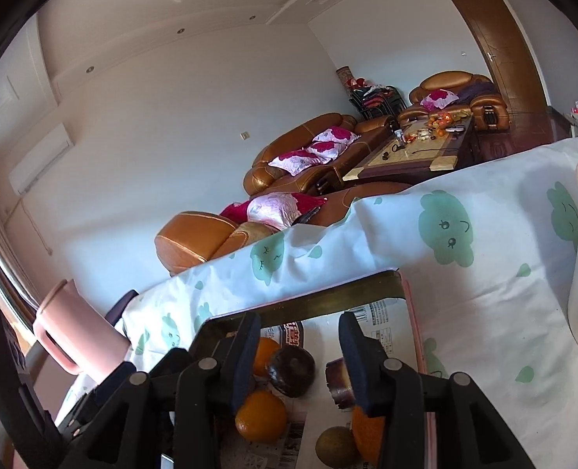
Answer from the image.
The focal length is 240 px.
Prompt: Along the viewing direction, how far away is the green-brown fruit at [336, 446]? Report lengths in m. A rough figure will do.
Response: 0.1 metres

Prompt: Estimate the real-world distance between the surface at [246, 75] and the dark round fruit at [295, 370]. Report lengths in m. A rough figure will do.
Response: 3.5 metres

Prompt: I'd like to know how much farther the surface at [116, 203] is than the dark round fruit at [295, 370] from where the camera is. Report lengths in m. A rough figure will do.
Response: 1.8 metres

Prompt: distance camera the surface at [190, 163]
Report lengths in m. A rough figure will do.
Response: 2.4 metres

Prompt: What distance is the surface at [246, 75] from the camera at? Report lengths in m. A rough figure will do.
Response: 2.7 metres

